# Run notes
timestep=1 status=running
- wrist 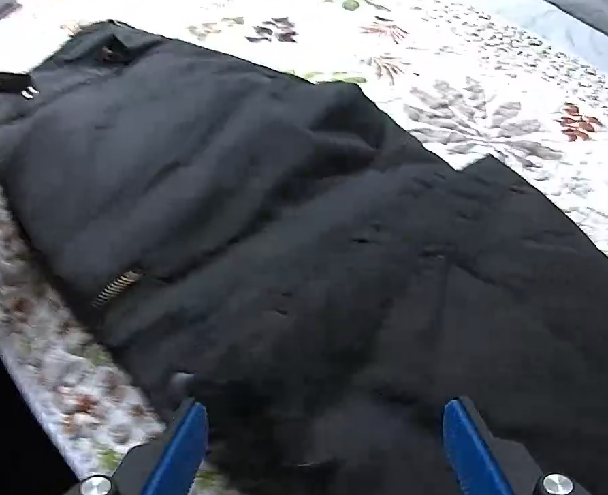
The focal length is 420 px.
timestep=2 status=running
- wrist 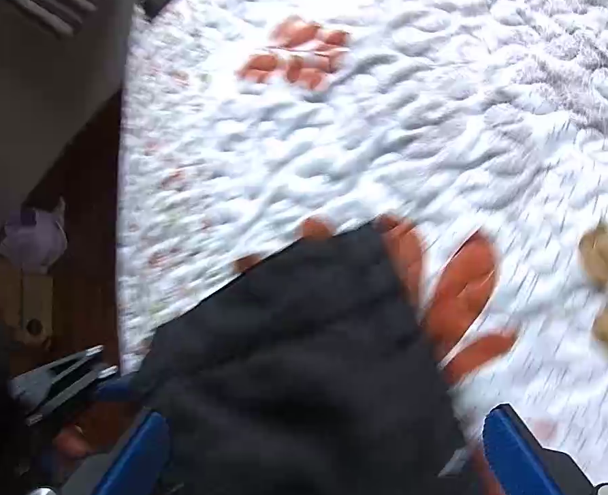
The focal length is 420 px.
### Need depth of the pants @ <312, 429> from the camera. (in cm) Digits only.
17.1

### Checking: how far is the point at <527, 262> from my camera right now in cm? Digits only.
15.1

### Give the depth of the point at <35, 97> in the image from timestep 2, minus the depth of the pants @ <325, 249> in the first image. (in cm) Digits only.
89.6

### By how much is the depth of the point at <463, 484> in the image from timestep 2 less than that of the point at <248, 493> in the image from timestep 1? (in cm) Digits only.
3.8

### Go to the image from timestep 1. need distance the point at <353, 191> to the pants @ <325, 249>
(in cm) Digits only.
4.8

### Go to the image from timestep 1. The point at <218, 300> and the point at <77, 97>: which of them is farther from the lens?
point at <77, 97>

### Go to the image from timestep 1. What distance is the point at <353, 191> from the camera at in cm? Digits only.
25.4

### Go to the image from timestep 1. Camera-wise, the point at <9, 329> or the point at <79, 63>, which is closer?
point at <9, 329>

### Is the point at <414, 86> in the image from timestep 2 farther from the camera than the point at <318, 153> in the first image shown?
Nope

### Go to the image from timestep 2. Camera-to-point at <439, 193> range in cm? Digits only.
17.6

